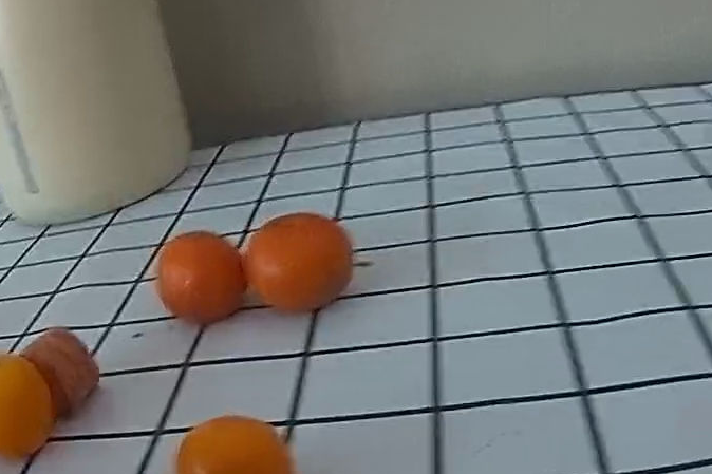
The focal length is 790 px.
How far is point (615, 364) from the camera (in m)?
0.253
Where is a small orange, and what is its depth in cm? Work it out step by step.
Location: (233, 470)
Edge pixels: (175, 471), (292, 471)
Span in pixels = 292 - 175 = 117 px
True span ~ 3.3 cm
Distance = focal length * true span / span in pixels = 790 * 3.3 / 117 = 22.3 cm
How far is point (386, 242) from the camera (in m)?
0.364
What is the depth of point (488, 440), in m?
0.233
